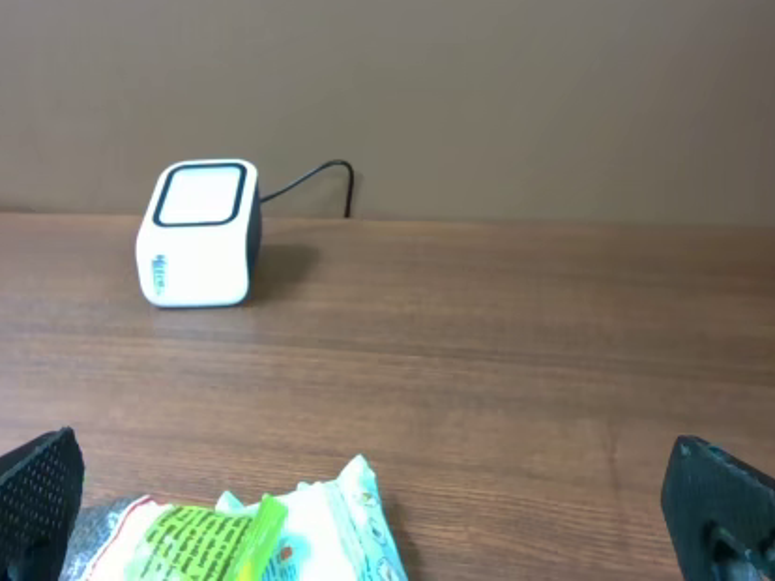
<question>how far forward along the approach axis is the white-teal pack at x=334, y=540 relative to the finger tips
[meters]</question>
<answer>The white-teal pack at x=334, y=540: 0.108 meters.</answer>
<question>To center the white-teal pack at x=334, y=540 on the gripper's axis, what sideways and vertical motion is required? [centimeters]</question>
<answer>You'd move 1.7 centimeters left and 15.0 centimeters down.</answer>
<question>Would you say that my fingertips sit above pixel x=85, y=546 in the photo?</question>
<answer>Yes.</answer>
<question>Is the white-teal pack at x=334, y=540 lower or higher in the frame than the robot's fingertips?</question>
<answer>The white-teal pack at x=334, y=540 is lower in the frame.</answer>
